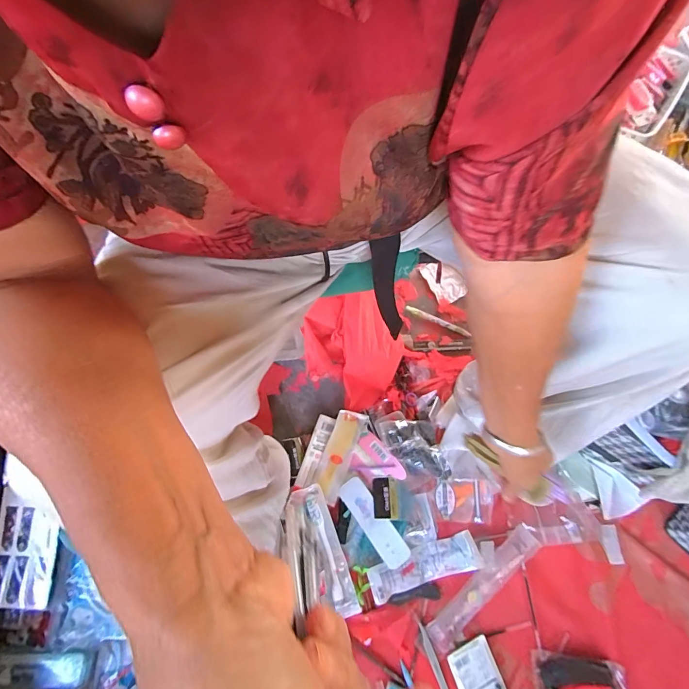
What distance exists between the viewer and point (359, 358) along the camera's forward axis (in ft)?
2.011

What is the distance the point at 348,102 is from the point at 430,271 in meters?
0.622

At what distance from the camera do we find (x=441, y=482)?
608mm

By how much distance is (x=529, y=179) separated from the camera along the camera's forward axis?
0.181 m

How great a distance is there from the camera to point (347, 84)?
15.9 centimetres

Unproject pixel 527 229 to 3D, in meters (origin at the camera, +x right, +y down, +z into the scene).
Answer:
(0.104, -0.065, 0.211)

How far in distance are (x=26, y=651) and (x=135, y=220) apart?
0.676 m

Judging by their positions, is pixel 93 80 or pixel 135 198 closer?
pixel 93 80

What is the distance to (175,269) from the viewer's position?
276 mm

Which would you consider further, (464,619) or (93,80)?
(464,619)

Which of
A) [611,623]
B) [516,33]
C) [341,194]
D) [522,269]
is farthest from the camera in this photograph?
[611,623]

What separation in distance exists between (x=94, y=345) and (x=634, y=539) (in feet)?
2.585

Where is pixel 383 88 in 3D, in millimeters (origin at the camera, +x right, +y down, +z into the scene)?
(17, -108, 157)

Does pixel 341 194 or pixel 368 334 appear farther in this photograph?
pixel 368 334

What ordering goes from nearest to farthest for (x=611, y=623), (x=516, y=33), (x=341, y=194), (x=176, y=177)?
(x=516, y=33) < (x=176, y=177) < (x=341, y=194) < (x=611, y=623)

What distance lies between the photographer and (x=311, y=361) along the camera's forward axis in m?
0.644

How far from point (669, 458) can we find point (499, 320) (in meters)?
0.360

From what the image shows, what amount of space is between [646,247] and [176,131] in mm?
301

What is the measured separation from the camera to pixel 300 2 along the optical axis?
127 mm

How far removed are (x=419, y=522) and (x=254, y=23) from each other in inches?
25.46

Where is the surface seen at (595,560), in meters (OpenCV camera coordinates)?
(0.395, 0.340, 0.587)

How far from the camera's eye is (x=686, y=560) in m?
0.587

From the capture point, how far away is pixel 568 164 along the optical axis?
0.591ft
